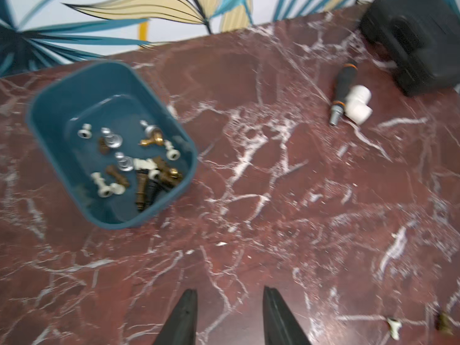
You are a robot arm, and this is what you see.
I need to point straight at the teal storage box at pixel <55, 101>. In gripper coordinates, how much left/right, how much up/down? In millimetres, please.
left 272, up 44
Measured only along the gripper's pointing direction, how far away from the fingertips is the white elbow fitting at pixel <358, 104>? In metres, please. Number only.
0.361
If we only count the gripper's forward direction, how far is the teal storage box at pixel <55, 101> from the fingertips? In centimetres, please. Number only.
27.8
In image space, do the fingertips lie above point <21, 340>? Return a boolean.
True
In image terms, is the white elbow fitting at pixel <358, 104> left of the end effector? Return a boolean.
False
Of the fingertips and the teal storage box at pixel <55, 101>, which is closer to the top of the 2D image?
The teal storage box at pixel <55, 101>
